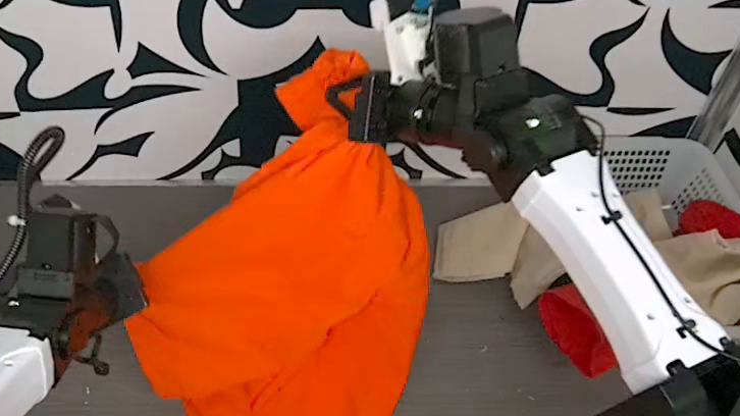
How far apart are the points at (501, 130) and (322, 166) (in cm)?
24.4
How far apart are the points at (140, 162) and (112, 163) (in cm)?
4.4
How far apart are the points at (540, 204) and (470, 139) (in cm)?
7.8
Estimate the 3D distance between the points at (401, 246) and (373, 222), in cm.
4.8
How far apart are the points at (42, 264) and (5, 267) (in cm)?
3.4
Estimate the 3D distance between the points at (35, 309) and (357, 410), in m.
0.47
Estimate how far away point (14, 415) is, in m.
0.57
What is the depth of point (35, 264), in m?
0.68
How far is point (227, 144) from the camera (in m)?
1.24
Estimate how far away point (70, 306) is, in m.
0.65
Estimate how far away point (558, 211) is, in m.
0.59
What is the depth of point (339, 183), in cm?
82.8
